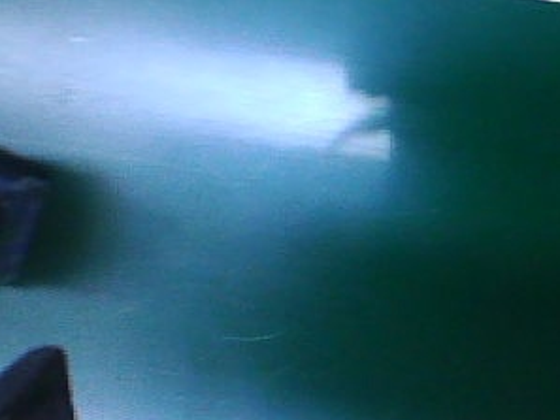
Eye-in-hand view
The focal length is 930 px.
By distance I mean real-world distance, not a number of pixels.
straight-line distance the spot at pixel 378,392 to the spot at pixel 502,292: 4.6cm
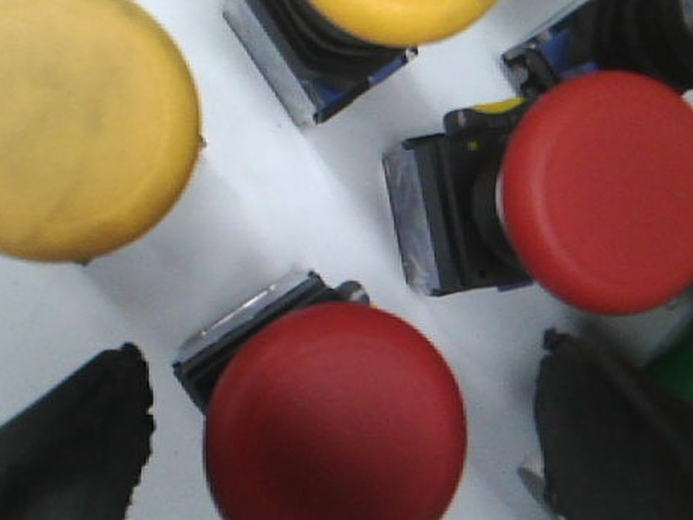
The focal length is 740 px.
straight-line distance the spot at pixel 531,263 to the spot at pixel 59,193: 7.0cm
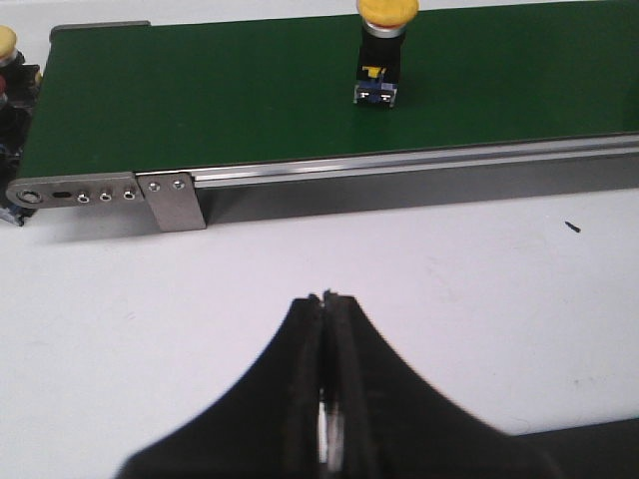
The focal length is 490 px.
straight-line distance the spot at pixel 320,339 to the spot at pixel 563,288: 30.9cm
